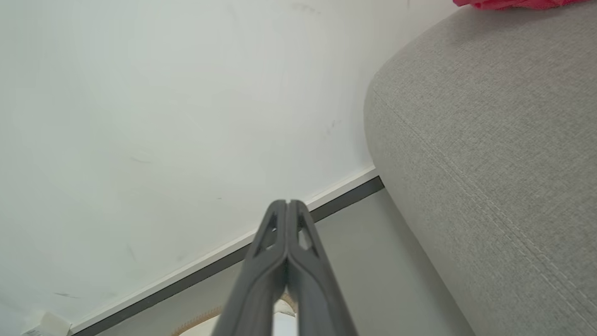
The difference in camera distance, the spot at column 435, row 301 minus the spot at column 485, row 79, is 22 cm.
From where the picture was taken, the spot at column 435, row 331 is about 47 cm away.
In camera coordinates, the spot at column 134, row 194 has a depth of 66 cm.
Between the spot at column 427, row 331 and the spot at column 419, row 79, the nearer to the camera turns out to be the spot at column 419, row 79.
